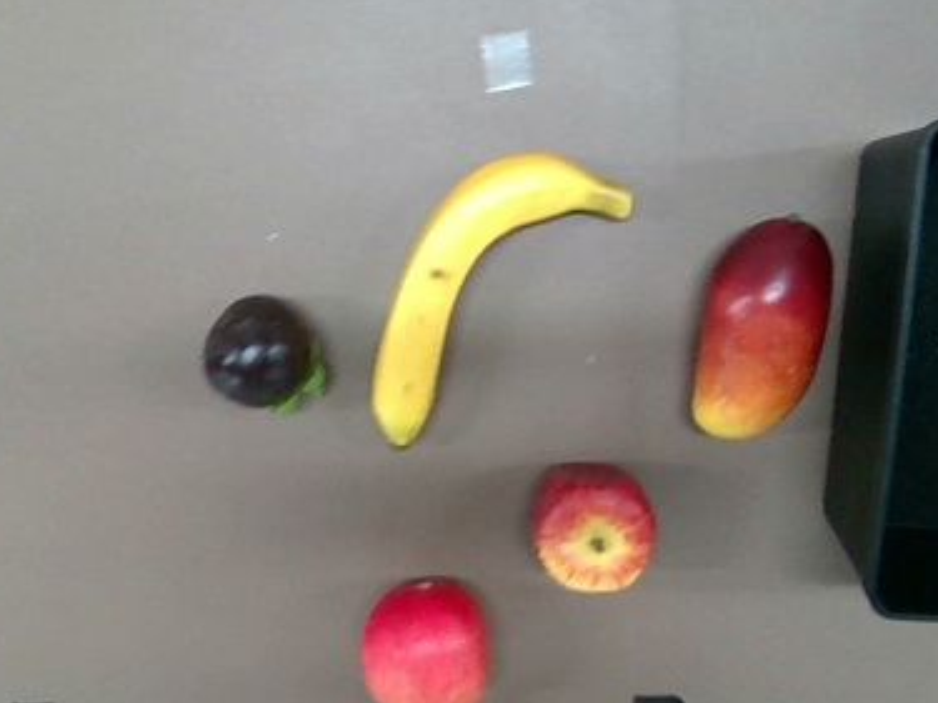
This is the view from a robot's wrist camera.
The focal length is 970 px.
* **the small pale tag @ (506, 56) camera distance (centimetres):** 52.4
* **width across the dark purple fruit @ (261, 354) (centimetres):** 6.1
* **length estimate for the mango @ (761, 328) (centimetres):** 11.7
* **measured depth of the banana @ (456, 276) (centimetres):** 51.6
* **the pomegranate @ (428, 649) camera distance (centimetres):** 53.4
